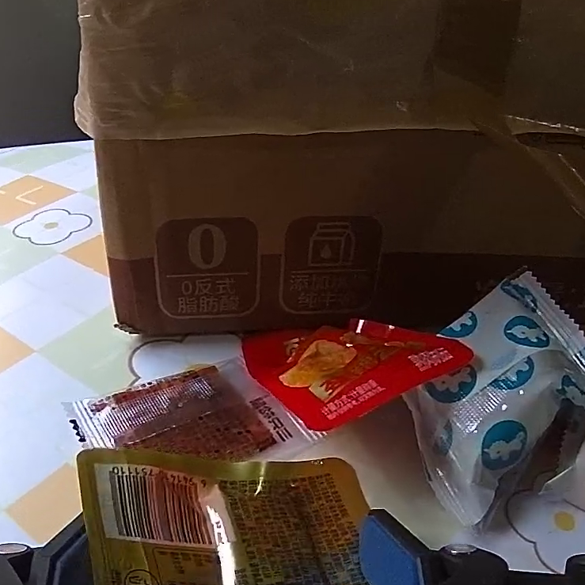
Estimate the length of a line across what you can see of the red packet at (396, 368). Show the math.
Physical size ~ 6.6 cm
Edge pixels: (264, 386), (472, 358)
Size in pixels = sqrt((472 - 264)**2 + (386 - 358)**2) = 210 px
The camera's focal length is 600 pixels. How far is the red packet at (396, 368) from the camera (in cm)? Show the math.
Distance = focal length * physical size / size in pixels = 600 * 6.6 / 210 = 18.9 cm
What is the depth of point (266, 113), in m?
0.168
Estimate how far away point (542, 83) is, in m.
0.162
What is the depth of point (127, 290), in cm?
21.4
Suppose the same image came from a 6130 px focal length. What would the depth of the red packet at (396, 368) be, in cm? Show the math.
Distance = focal length * physical size / size in pixels = 6130 * 6.6 / 210 = 192.7 cm
